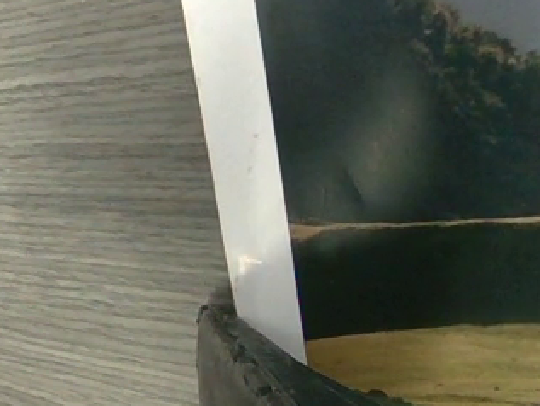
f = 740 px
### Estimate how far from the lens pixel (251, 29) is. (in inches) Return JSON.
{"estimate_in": 4.8}

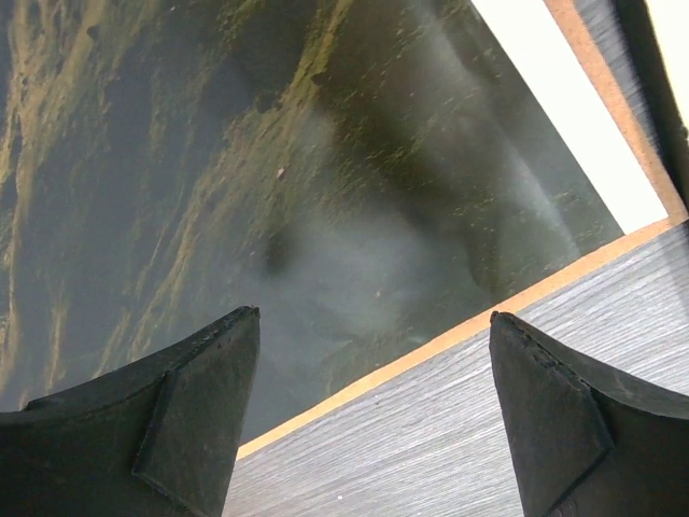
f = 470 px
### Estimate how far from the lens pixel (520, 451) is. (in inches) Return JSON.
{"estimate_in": 4.4}

